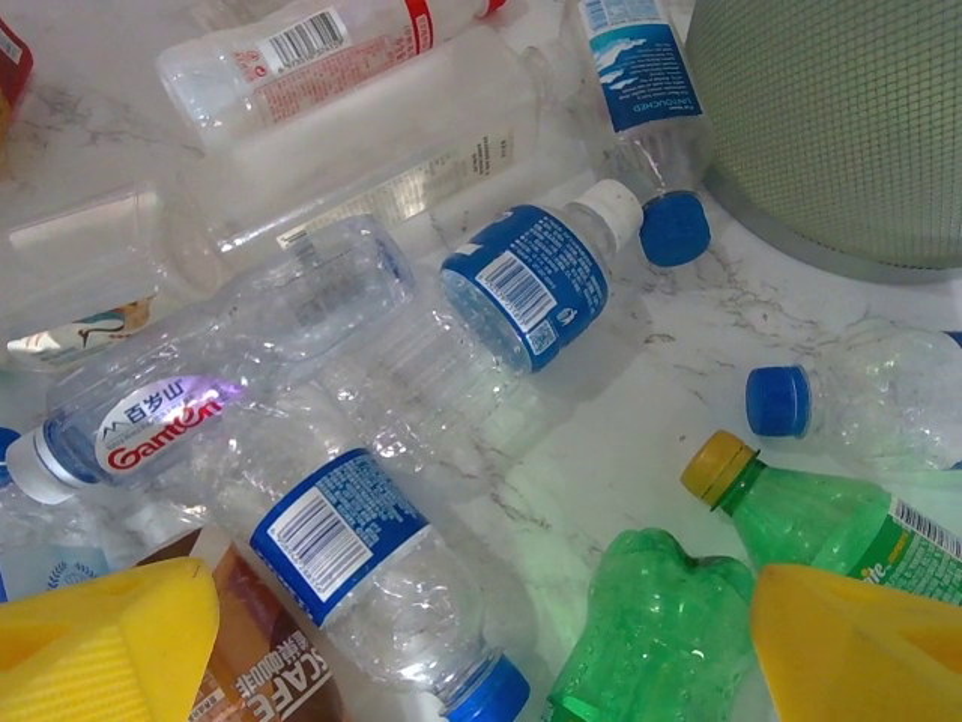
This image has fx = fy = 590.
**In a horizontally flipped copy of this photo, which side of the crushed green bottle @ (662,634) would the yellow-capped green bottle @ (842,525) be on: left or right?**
left

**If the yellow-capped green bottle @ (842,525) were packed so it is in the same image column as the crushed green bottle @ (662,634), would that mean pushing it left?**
yes

